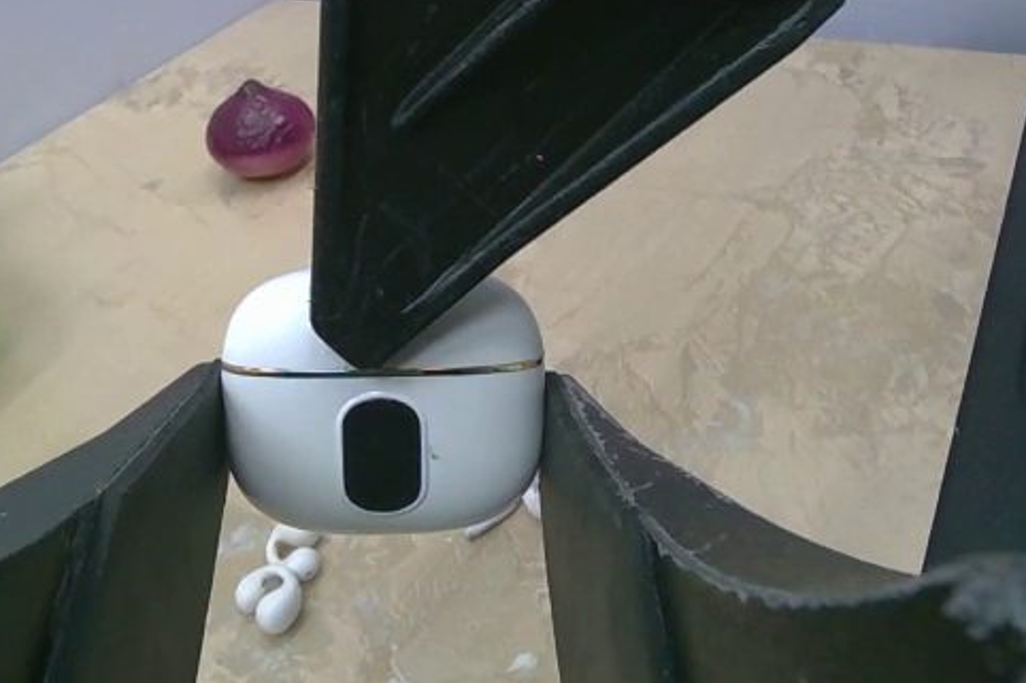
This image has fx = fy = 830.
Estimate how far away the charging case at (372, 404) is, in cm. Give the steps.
Real size: about 5.0 cm
Opposite edges: (225, 398), (541, 411)
Size in pixels = sqrt((541 - 225)^2 + (411 - 398)^2) = 316 px
Distance = focal length * real size / size in pixels = 830 * 5.0 / 316 = 13.1 cm
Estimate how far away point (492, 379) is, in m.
0.128
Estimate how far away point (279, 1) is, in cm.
90.3
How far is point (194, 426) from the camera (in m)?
0.119
